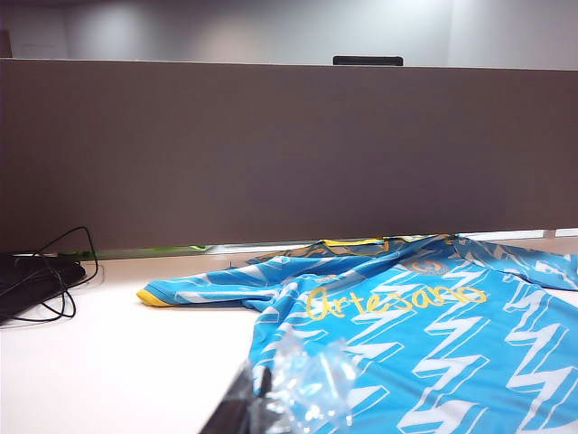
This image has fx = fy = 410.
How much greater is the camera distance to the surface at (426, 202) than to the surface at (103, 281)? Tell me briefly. Roughly 149 mm.
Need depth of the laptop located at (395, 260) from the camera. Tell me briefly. No laptop in view, so I can't say.
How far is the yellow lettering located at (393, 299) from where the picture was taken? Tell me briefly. Somewhere near 608 mm.
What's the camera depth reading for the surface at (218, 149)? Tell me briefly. It's roughly 731 mm from the lens.
